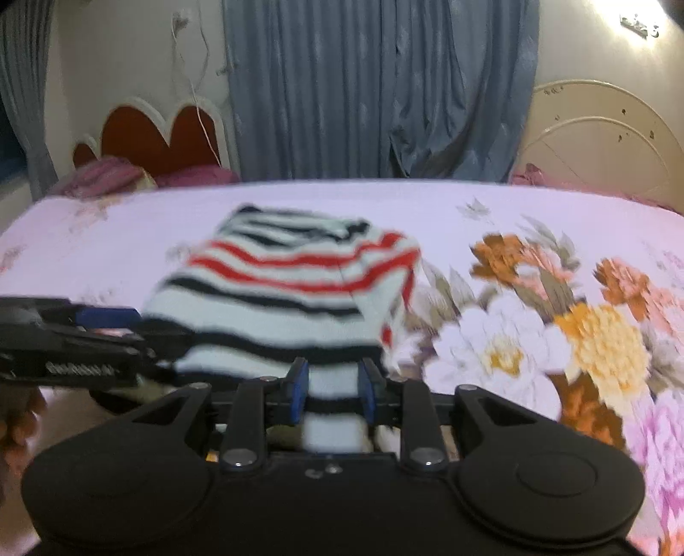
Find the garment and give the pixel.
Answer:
[291,282]

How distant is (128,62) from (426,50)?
167.5 cm

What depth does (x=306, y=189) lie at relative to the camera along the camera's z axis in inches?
19.82

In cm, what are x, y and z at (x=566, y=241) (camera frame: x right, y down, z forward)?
(30.0, -6.7, 33.1)

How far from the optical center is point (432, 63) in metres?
1.065

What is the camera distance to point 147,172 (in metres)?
1.605

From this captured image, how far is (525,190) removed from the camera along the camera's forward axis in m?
0.456

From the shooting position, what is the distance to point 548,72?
0.971m

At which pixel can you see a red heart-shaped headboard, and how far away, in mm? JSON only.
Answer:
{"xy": [158, 137], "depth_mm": 1488}

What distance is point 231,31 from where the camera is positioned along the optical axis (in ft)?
3.584

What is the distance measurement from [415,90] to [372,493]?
4.892ft

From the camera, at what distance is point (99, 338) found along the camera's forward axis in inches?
5.10

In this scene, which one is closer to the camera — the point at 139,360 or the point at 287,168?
the point at 139,360

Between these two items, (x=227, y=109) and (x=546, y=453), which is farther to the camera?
(x=227, y=109)

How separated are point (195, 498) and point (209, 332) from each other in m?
0.179

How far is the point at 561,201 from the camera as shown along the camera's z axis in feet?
1.377

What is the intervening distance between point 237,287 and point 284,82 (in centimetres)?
140.7

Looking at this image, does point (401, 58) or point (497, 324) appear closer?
point (497, 324)

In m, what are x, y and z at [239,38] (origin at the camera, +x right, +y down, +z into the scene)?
(-0.462, -1.219, 1.118)
